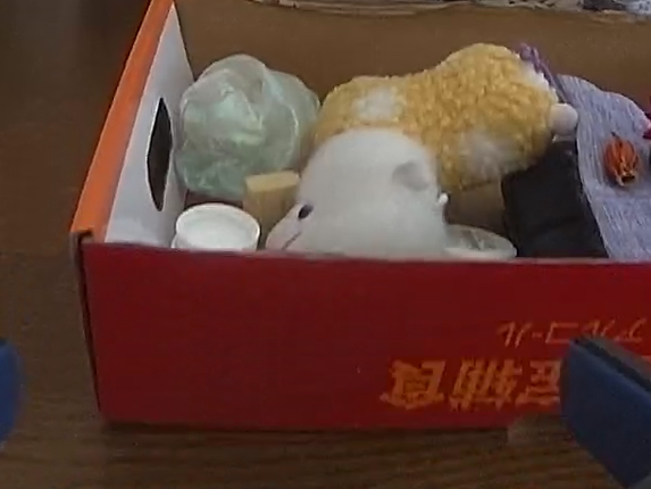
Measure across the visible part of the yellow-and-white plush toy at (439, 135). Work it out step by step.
Physical span ≈ 5.0 cm
Opposite edges: (421, 70), (455, 192)
Apparent span = sqrt((455 - 421)^2 + (192 - 70)^2) = 127 px
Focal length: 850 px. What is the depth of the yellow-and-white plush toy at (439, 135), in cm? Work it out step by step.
Depth = focal length * physical span / apparent span = 850 * 5.0 / 127 = 33.5 cm
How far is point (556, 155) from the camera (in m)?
0.349
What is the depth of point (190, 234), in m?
0.300
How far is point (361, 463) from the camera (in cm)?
24.4
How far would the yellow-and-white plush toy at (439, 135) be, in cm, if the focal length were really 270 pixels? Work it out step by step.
Depth = focal length * physical span / apparent span = 270 * 5.0 / 127 = 10.6 cm
